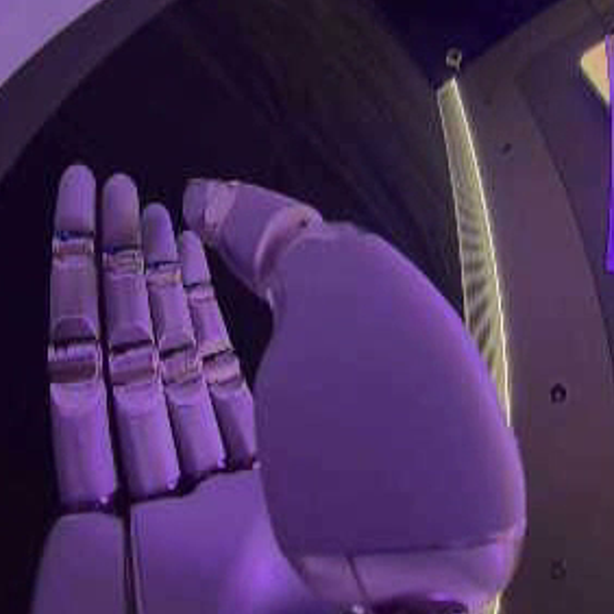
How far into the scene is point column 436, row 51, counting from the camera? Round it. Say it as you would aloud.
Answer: Two hundred forty-five centimetres
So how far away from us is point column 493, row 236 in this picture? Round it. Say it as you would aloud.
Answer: One hundred ninety-nine centimetres
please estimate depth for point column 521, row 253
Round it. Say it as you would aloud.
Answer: One hundred seventy-seven centimetres
